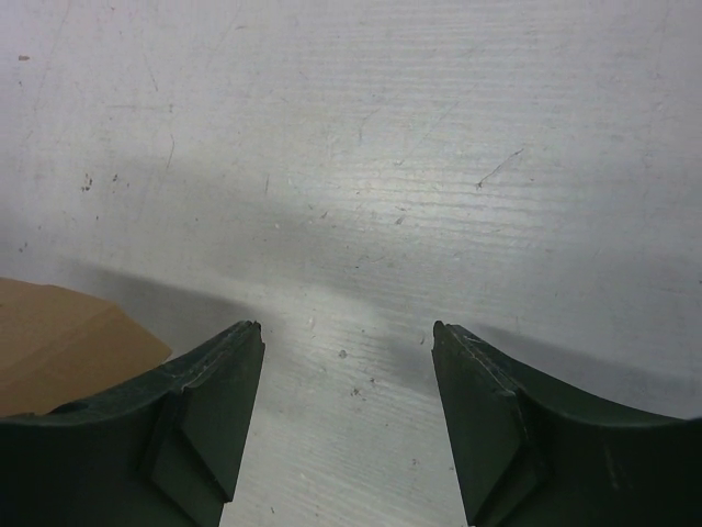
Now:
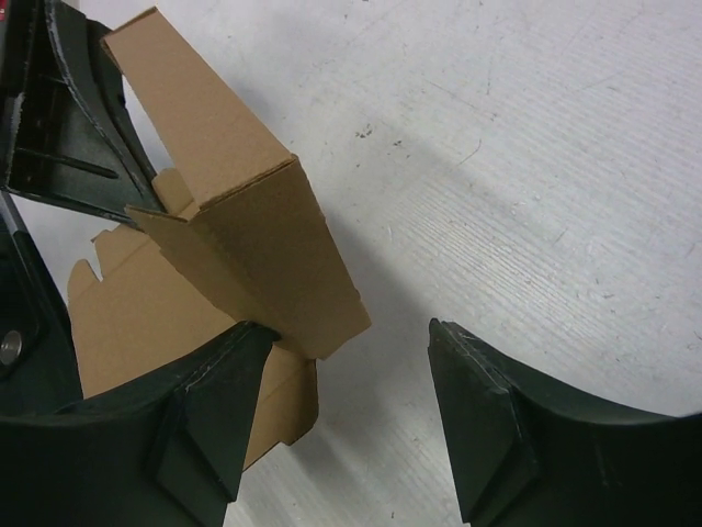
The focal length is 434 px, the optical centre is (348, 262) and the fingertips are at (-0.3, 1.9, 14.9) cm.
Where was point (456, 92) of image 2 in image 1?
[134, 103]
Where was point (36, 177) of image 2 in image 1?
out of view
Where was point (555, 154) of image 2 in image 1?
[229, 113]
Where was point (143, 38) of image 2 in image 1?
out of view
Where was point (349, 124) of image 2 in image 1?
[72, 184]
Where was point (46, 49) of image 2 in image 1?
out of view
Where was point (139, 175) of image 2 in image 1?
out of view
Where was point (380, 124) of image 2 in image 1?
[94, 169]
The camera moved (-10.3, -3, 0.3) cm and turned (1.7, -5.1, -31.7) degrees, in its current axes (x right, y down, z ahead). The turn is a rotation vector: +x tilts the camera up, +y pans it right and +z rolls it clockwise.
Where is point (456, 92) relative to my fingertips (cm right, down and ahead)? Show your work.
In image 1: (134, 103)
Lens distortion: small
Corrected for the turn = (134, 103) rotated by (-1.7, 5.1, 31.7) degrees = (286, 47)
Shift in x = 286 − 456 = -170 px
Pixels from centre = 286 − 348 = -62 px
Depth = (focal length × move right − pixels from centre × move ahead) / shift = (434 × (-10.3) − (-62) × 0.3) / (-170) = (-4470.2 − (-18.6)) / (-170) = -4451.6 / (-170) = 26.2 cm
Right of the camera = (x − centre x) × depth / focal length = (456 − 348) × 26.2 / 434 = 6.5 cm
Down from the camera = (y − centre y) × depth / focal length = (92 − 262) × 26.2 / 434 = -10.3 cm
From the fingertips = (right, down, depth) − fingertips = (6.5, -10.3, 26.2) − (-0.3, 1.9, 14.9) = (6.8, -12.2, 11.3) cm
Between the fingers? no
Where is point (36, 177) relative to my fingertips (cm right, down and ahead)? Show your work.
In image 1: out of view, so can't triangulate
Depth ≈ 22.8 cm
Right of the camera ≈ -16.7 cm
Down from the camera ≈ -4.5 cm
From the fingertips = (right, down, depth) − fingertips = (-16.7, -4.5, 22.8) − (-0.3, 1.9, 14.9) = (-16.4, -6.4, 7.9) cm
Between the fingers? no
